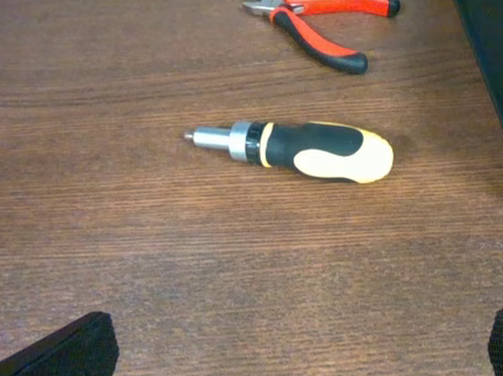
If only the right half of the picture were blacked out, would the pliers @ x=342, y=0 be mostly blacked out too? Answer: yes
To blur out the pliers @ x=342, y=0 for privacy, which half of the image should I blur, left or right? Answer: right
